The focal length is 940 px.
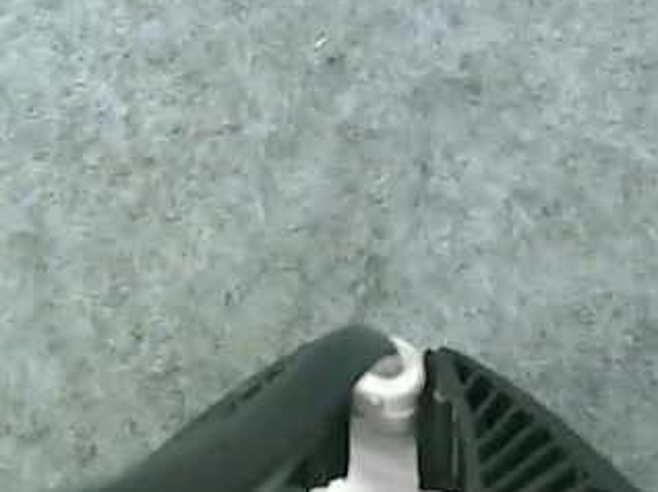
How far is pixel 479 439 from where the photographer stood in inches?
4.37

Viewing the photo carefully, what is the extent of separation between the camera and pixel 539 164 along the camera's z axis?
0.639 feet

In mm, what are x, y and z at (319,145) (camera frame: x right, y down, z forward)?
(-2, -22, 208)

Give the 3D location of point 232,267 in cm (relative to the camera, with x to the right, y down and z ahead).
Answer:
(-2.0, 0.5, 20.3)

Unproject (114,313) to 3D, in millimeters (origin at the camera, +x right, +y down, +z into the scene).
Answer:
(-45, 14, 206)

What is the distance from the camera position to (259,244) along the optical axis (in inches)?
8.01

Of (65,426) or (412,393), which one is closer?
(412,393)

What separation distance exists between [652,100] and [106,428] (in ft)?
0.43

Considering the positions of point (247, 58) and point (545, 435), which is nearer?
point (545, 435)

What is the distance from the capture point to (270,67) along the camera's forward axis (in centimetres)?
21.8

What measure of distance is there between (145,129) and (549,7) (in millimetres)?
96

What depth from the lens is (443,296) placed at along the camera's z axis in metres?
0.19

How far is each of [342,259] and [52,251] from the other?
0.07 m

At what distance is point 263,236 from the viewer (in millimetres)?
204

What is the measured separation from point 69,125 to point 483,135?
9.7 cm

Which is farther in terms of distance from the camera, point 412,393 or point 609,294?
point 609,294

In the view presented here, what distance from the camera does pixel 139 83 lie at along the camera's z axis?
224 mm

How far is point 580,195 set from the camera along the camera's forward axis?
0.19 meters

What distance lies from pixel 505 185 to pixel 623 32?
0.04 metres

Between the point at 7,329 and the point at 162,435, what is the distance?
4.4cm

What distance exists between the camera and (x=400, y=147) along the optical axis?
204 millimetres

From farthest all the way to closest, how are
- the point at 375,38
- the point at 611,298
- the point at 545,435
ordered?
the point at 375,38, the point at 611,298, the point at 545,435

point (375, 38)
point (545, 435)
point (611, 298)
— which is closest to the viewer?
point (545, 435)
